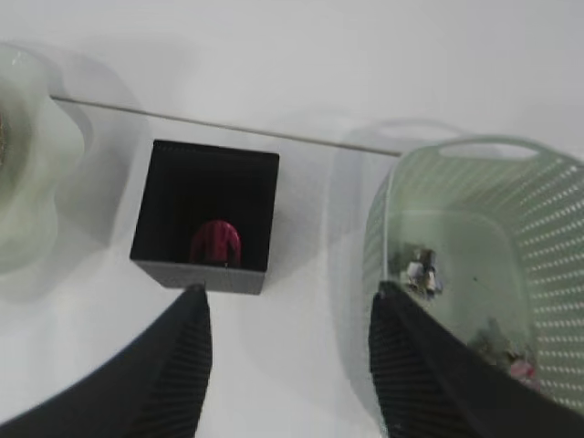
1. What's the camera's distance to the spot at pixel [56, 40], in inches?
15.3 in
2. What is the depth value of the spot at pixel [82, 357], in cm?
31.2 cm
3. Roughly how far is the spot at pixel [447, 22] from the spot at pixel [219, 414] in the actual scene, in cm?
39.9 cm
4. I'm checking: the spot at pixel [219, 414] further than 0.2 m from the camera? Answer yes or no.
yes
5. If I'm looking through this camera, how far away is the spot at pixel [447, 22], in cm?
43.8 cm
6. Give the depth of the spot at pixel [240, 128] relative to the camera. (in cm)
38.2 cm
